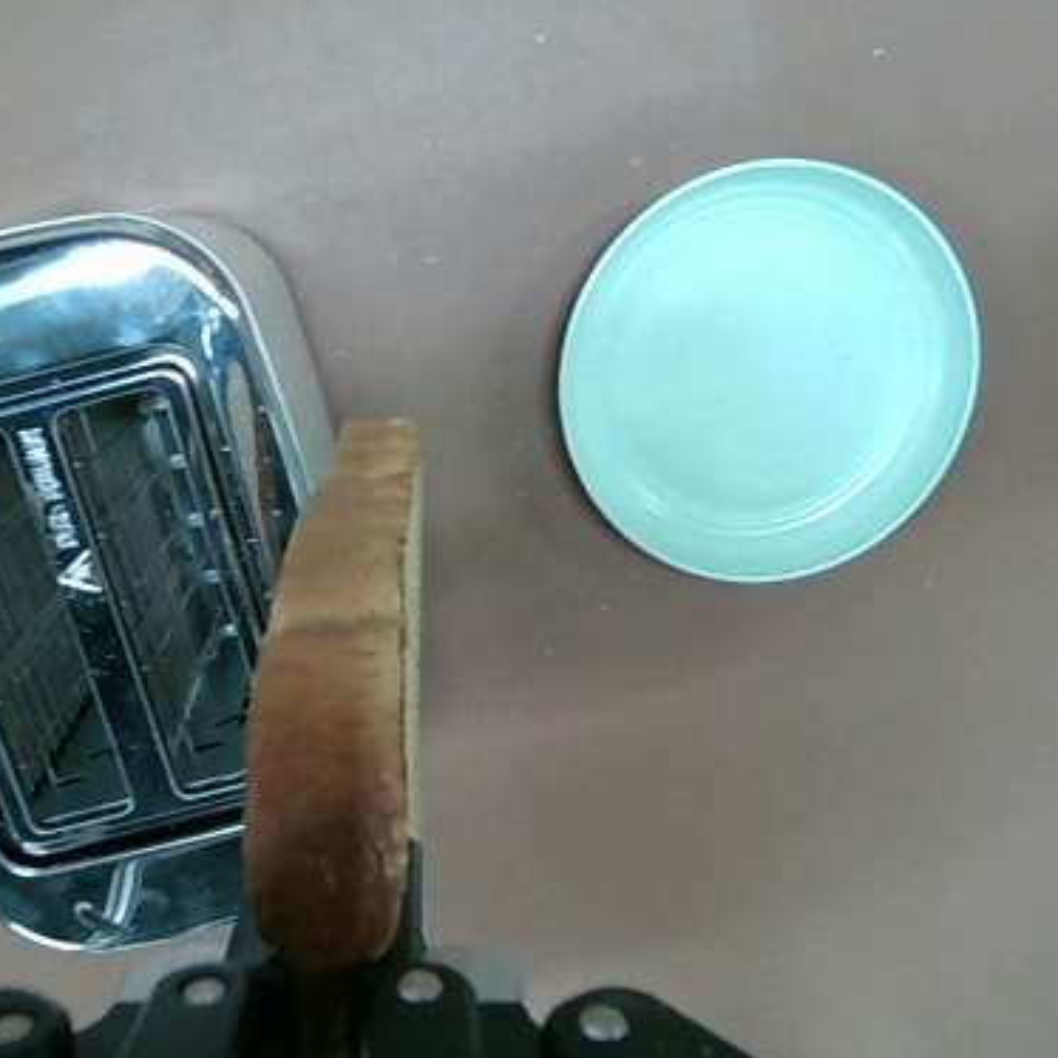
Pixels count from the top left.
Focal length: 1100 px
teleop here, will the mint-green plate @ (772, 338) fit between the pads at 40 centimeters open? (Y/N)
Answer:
Y
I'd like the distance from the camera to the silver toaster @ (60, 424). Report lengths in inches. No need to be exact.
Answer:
The depth is 13 inches.
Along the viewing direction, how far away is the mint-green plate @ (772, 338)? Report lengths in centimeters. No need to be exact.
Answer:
Depth: 52 centimeters.
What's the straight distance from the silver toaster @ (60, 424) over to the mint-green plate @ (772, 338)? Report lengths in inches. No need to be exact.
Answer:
Somewhere around 13 inches.
